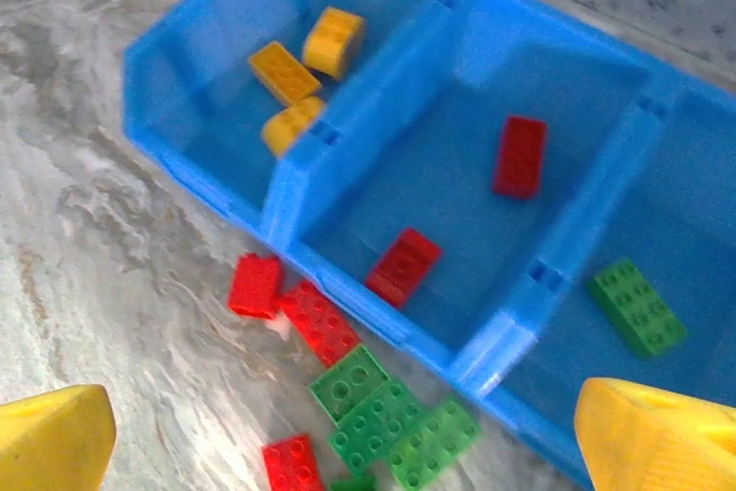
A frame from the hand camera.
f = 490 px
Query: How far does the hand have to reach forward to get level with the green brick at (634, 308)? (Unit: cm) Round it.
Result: Approximately 21 cm
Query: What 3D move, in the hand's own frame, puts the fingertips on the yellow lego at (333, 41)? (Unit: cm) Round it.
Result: Left: 0 cm, then up: 4 cm, then forward: 37 cm
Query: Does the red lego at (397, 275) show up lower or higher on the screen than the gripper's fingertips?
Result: Higher
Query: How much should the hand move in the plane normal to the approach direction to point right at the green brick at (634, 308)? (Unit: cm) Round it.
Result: Right: 21 cm, then down: 13 cm
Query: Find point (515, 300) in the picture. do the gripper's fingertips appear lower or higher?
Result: Lower
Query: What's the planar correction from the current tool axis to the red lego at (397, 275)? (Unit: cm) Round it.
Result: Right: 4 cm, then down: 11 cm
